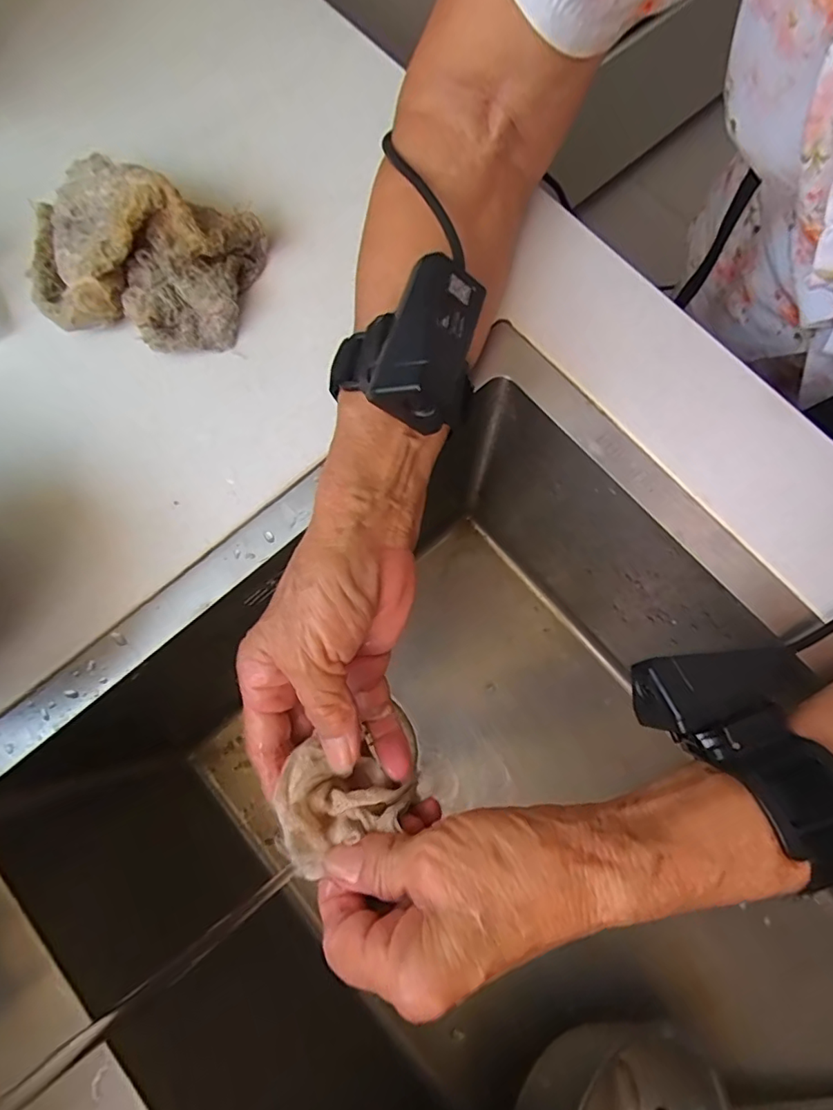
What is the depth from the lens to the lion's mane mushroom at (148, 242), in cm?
28.4
